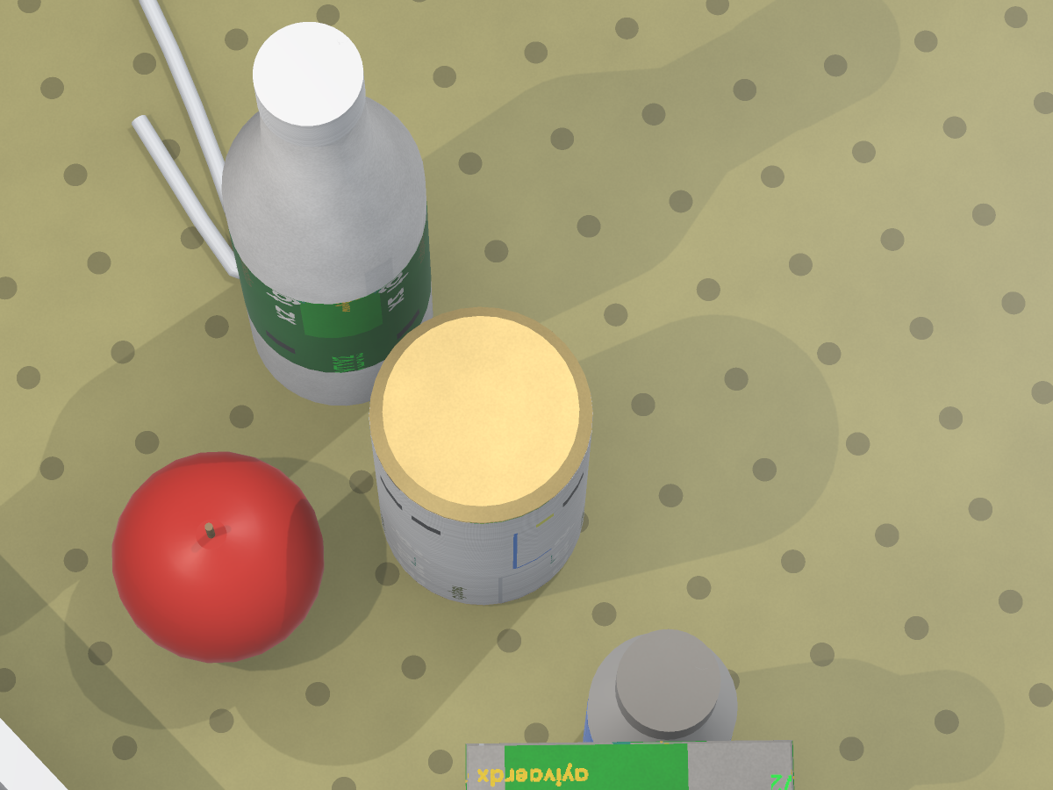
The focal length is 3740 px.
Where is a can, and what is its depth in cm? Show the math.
Position in the image: (481, 454)
Endpoints: (374, 468), (589, 443)
Span in the image = √((589 - 374)² + (468 - 443)²) = 216 px
True span ≈ 6.4 cm
Depth = focal length × true span / span in the image = 3740 × 6.4 / 216 = 110.8 cm
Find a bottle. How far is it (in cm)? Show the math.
Position in the image: (661, 693)
Endpoints: (591, 686), (734, 684)
Span in the image = √((734 - 591)² + (686 - 684)²) = 143 px
True span ≈ 4.2 cm
Depth = focal length × true span / span in the image = 3740 × 4.2 / 143 = 109.8 cm
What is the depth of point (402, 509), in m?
1.120
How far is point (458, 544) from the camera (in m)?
1.124
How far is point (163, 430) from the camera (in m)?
1.222
